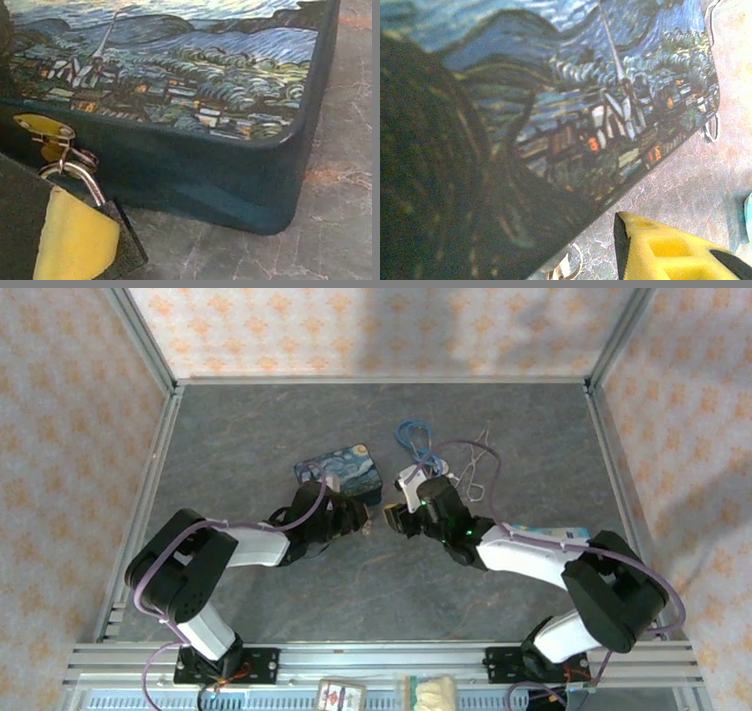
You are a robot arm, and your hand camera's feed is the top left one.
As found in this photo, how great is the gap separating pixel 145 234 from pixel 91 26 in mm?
89

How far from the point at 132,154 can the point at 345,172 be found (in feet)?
0.327

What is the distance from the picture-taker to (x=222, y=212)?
0.191 m

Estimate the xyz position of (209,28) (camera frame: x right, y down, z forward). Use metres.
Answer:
(0.008, -0.038, 0.169)

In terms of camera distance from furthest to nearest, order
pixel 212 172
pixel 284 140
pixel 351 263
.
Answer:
pixel 351 263 → pixel 212 172 → pixel 284 140

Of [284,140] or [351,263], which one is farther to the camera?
[351,263]

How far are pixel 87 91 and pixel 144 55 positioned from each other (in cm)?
2.3

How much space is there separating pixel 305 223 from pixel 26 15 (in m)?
0.137

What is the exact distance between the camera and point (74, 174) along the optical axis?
0.181 meters

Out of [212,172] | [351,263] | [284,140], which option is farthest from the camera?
[351,263]

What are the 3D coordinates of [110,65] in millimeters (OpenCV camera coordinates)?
(-25, -25, 168)

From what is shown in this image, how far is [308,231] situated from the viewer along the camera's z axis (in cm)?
19.7

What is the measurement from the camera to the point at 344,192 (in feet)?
0.671

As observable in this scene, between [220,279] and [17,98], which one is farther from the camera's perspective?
[220,279]

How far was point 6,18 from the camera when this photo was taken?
18.9cm

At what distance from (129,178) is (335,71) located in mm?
123

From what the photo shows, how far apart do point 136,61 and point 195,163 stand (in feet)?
0.130

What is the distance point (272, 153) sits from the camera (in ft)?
0.471

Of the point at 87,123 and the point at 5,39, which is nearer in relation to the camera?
the point at 87,123

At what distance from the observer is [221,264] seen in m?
0.197

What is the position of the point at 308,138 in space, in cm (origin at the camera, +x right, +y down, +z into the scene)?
(4.6, 0.0, 17.7)

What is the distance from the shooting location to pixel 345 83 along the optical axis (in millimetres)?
237

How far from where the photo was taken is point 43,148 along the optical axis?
0.615 ft
